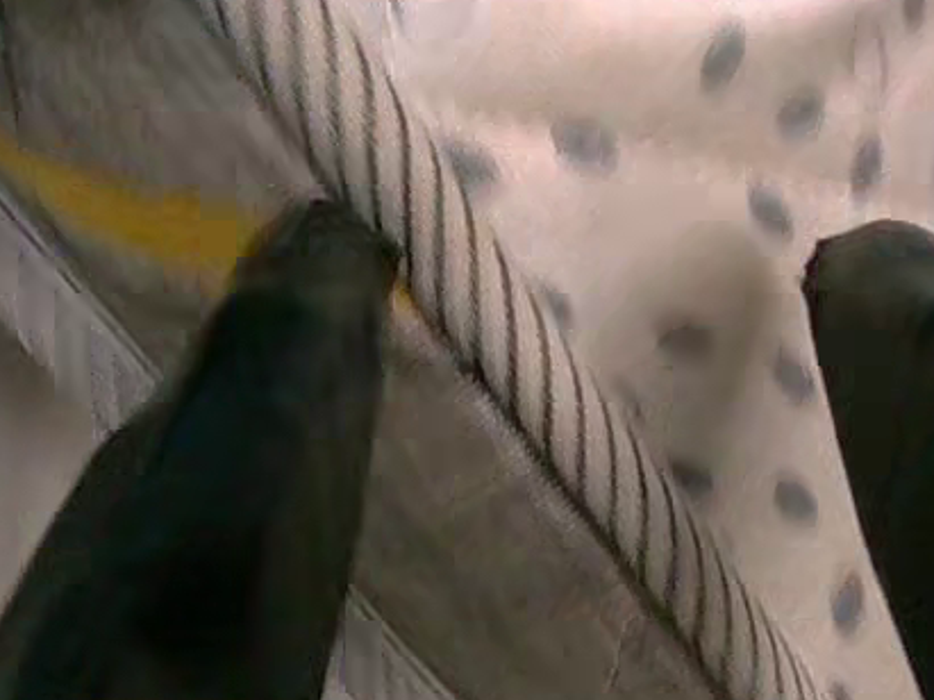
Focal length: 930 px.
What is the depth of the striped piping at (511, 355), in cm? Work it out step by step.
Physical span ≈ 1.0 cm
Edges: (477, 380), (555, 325)
Span in pixels = √((555 − 477)² + (380 − 325)²) = 95 px
Distance from the camera = focal length × physical span ÷ span in pixels = 930 × 1.0 ÷ 95 = 9.8 cm
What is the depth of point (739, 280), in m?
0.114
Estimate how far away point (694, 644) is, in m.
0.109
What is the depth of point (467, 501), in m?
0.105
